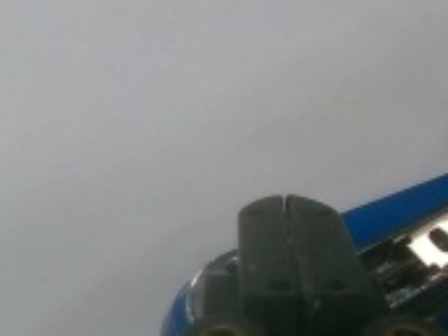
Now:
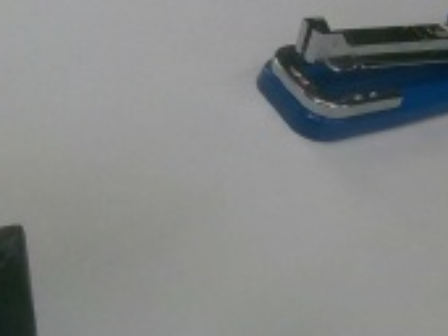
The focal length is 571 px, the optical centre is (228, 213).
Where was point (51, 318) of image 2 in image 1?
out of view
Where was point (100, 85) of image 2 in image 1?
out of view
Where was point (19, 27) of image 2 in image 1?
out of view
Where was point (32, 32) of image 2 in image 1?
out of view
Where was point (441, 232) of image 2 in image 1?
out of view
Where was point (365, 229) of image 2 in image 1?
out of view
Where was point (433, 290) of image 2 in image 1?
out of view
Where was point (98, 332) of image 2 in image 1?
out of view
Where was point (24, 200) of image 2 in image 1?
out of view
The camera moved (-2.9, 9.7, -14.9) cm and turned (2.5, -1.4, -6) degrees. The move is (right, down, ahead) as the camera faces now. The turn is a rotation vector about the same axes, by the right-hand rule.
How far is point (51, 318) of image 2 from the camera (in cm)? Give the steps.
In image 1: out of view, so can't triangulate
Estimated depth ≈ 17.3 cm
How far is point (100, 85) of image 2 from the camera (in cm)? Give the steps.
In image 1: out of view, so can't triangulate
Estimated depth ≈ 26.2 cm
